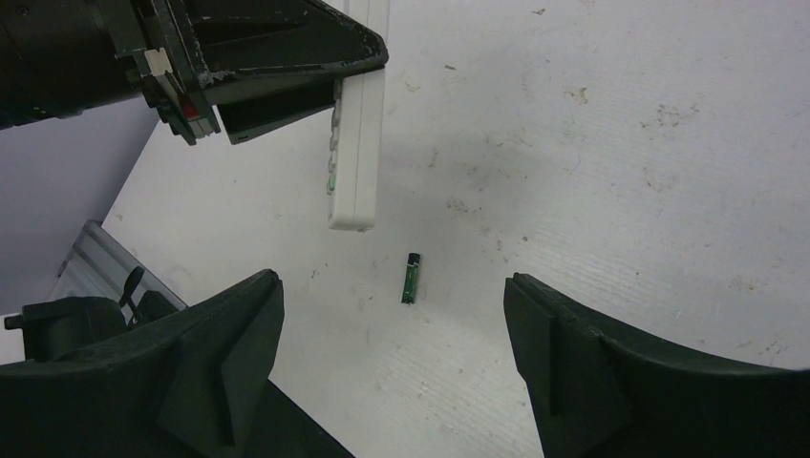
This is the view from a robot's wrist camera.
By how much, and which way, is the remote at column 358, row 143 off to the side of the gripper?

Left by 1.6 centimetres.

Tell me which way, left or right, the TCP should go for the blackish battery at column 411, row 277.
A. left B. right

B

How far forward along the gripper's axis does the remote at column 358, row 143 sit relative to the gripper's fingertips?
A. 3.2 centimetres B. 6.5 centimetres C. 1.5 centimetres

B

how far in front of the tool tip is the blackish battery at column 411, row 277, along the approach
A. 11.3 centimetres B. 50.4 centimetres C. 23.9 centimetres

A

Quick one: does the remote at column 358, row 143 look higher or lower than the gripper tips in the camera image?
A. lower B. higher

B

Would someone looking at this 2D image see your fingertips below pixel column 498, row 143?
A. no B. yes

B

